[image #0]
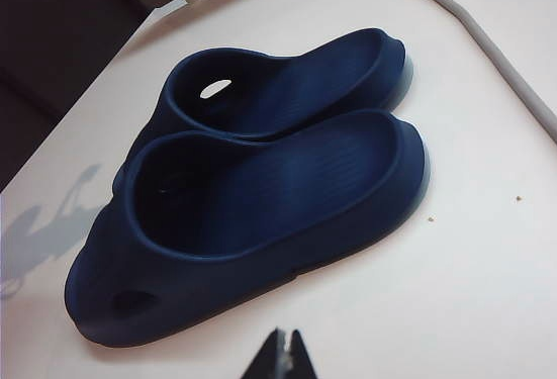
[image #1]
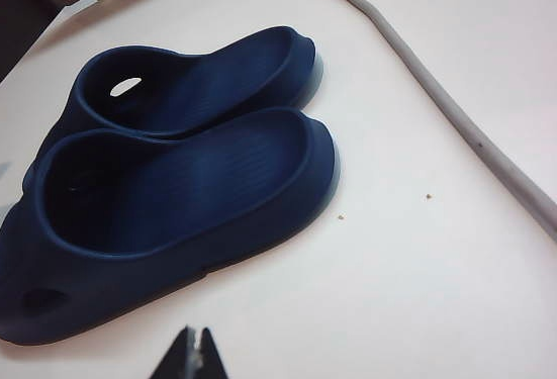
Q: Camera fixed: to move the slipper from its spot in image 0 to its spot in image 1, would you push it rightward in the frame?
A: no
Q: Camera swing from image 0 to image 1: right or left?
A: right
